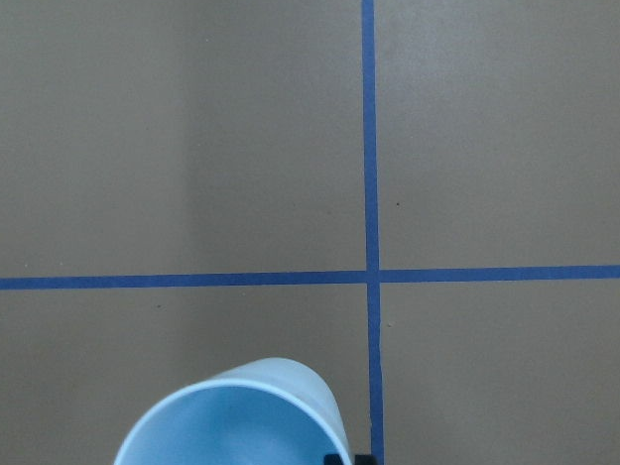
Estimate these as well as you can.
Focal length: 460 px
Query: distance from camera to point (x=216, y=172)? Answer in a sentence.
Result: It's about 383 mm away.
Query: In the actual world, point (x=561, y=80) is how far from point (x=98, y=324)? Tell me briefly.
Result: About 426 mm apart.
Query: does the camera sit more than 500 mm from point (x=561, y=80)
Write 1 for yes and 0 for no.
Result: 0
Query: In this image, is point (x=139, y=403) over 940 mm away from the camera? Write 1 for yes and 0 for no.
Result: 0
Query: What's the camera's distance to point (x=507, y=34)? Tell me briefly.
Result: About 366 mm from the camera.
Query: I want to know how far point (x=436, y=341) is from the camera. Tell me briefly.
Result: 358 mm.
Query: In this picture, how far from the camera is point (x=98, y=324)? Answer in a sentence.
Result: It's about 385 mm away.
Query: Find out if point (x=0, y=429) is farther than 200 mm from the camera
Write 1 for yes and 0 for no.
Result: 1
